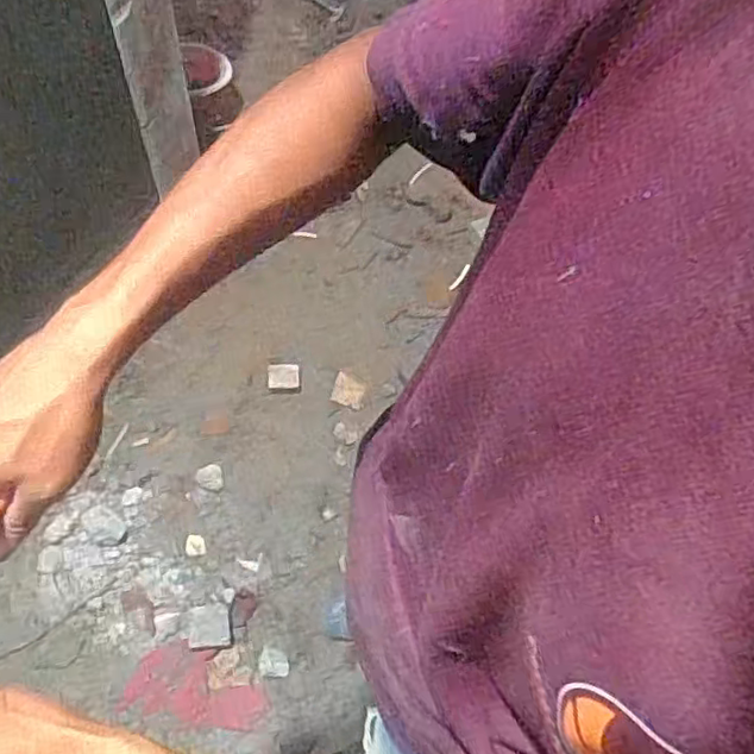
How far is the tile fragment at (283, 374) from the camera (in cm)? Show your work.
Edge pixels: (267, 376), (300, 376)
Real size ≈ 7.4 cm
Size in the image = 300 - 267 = 33 px
Focal length ≈ 720 px
Depth = focal length · real size / size in the image = 720 · 7.4 / 33 = 161.5 cm
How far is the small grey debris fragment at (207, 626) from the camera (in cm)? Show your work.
Edge pixels: (210, 603), (210, 649)
Real size ≈ 8.7 cm
Size in the image = 649 - 603 = 46 px
Depth = focal length · real size / size in the image = 720 · 8.7 / 46 = 136.2 cm
